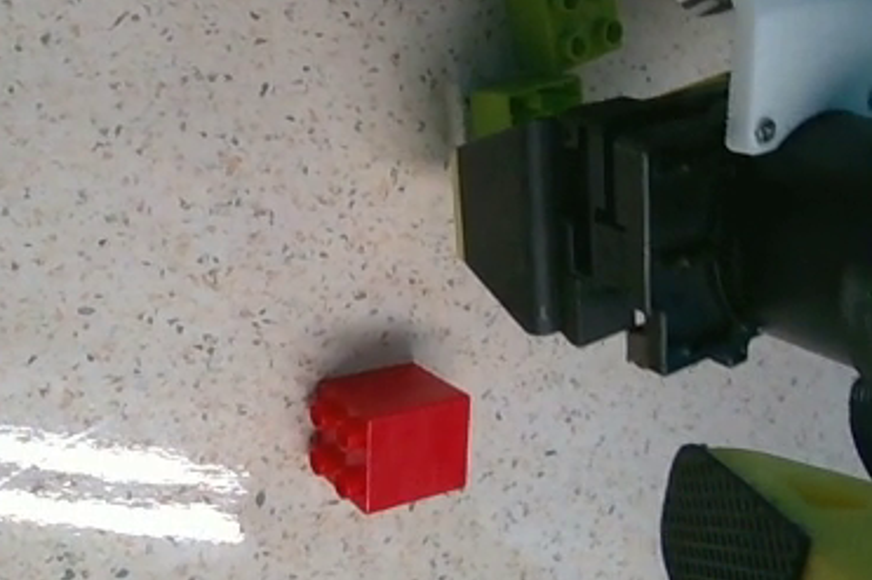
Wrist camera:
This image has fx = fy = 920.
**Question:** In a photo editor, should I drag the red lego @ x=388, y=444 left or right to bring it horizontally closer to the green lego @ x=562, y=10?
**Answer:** right

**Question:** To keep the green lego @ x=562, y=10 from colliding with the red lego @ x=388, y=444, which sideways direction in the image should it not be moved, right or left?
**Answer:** left

